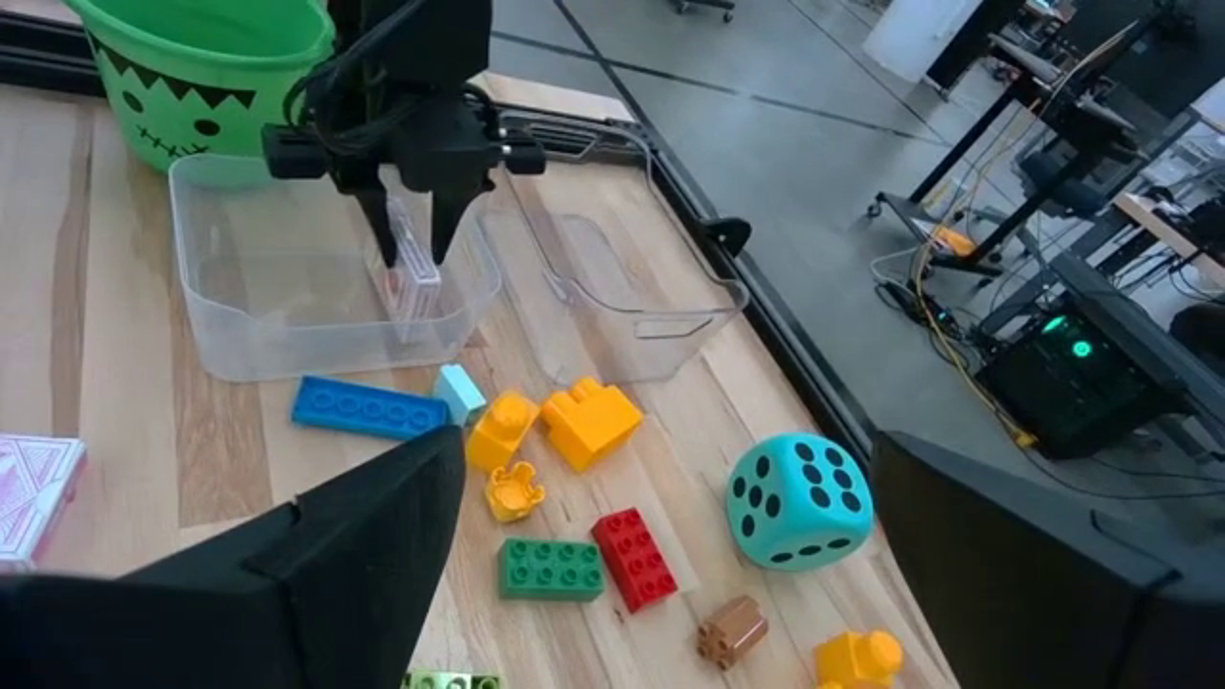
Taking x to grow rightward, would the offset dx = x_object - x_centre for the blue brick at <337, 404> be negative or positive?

negative

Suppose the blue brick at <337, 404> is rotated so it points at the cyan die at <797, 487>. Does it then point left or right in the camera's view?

right

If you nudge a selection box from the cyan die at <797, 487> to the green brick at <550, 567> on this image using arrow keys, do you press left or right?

left

